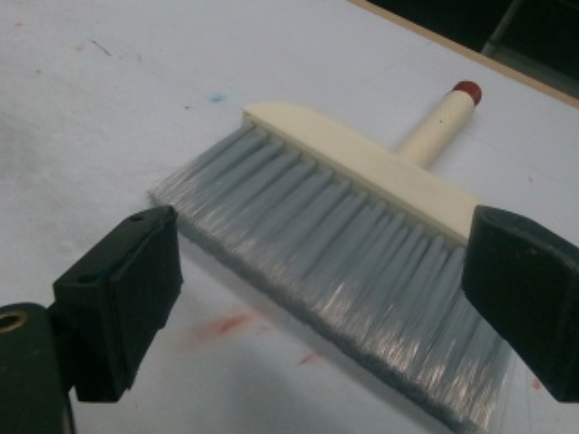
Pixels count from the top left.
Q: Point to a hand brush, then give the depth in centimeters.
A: (342, 225), 16.9 centimetres
